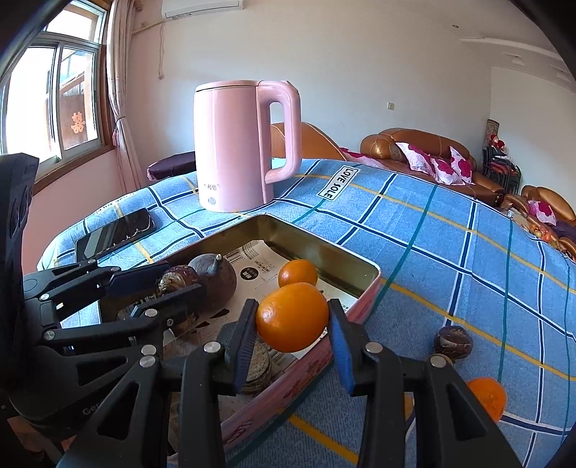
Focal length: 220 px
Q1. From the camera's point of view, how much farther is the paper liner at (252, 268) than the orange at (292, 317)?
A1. Around 13.5 cm, I think.

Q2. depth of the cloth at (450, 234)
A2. Somewhere near 25.1 cm.

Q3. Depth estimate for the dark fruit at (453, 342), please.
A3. Roughly 12.4 cm from the viewpoint.

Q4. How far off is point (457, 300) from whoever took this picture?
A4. Around 18.3 cm.

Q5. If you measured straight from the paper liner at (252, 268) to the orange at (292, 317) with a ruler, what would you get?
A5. Roughly 14.2 cm.

